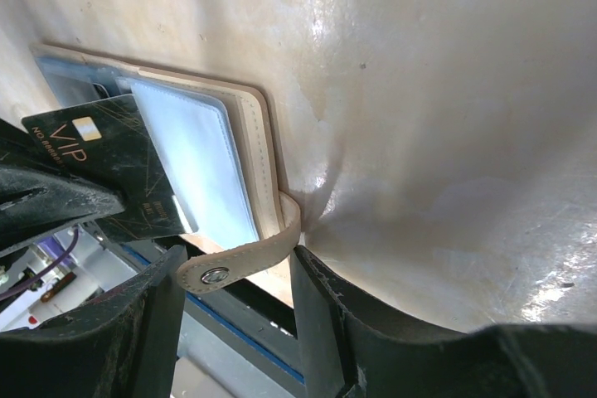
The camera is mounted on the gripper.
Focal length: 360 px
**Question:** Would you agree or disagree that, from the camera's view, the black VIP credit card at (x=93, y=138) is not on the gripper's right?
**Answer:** agree

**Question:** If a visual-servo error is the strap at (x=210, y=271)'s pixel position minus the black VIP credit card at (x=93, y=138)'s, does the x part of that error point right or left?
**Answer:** right

